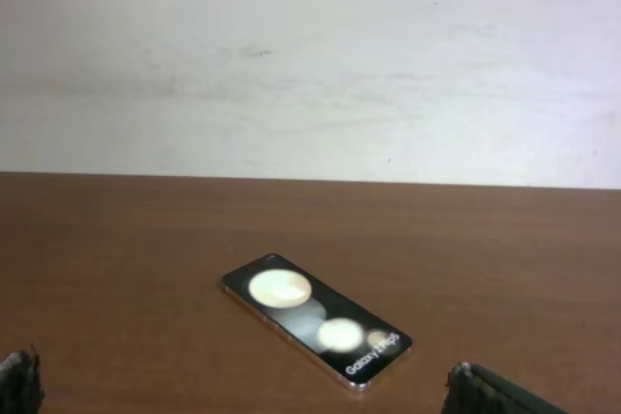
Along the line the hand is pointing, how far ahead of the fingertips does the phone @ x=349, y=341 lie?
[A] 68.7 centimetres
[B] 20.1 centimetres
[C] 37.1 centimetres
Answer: [B] 20.1 centimetres
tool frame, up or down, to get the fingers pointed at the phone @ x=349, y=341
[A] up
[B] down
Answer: [B] down
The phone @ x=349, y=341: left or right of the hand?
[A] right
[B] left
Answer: [A] right
